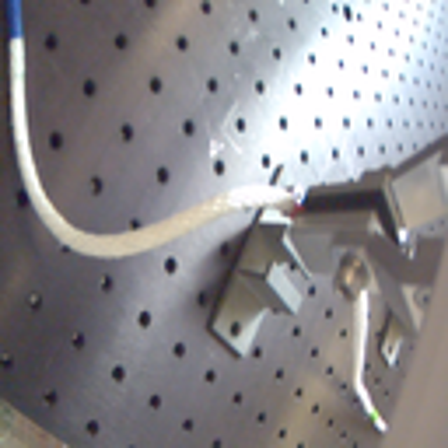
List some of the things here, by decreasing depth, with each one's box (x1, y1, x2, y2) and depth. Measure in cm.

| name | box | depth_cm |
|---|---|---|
| metal bracket | [382, 315, 402, 368] | 32.0 |
| metal bracket | [210, 210, 301, 357] | 19.4 |

